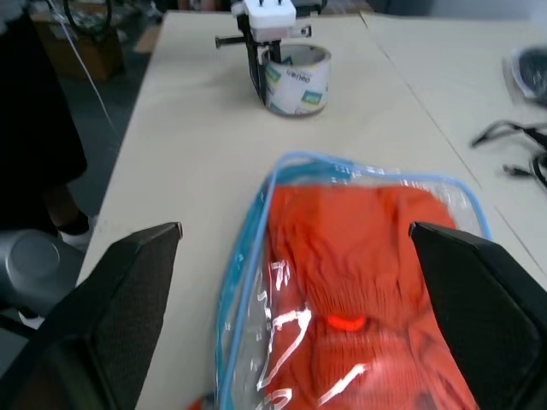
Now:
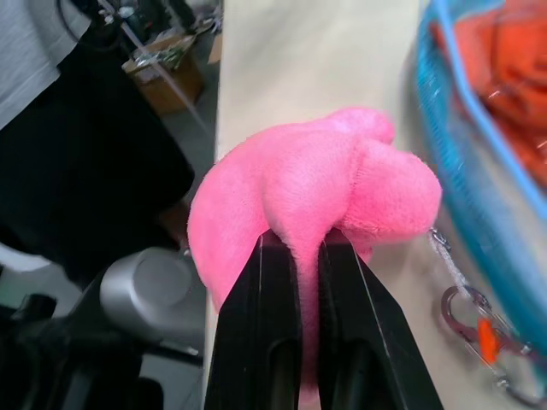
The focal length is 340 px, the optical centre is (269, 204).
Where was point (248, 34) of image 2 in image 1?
[160, 100]
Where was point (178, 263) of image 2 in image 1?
[53, 246]
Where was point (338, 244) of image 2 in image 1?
on the gripper
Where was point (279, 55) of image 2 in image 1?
[174, 131]
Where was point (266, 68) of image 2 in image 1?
[162, 137]
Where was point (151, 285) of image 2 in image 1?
[26, 259]
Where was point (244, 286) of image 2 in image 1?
on the gripper
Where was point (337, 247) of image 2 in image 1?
on the gripper
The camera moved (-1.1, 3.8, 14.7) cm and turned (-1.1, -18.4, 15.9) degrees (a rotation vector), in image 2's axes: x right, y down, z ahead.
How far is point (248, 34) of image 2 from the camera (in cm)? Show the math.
Same point in image 1: (160, 100)
Lens distortion: small
With the camera's turn undone = (160, 100) rotated by (1.1, 18.4, -15.9) degrees = (248, 117)
Disparity in y = 117 - 34 = 83 px
Pixels from centre = 117 - 204 = -87 px
Depth = (focal length * move down - pixels from centre * move ahead) / disparity = (340 * 3.8 - (-87) * 14.7) / 83 = (1292 - (-1278.9)) / 83 = 2570.9 / 83 = 31.0 cm
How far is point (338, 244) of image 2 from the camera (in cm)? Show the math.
Same point in image 1: it moves with the camera, so can't triangulate
Depth by eye ≈ 7.9 cm
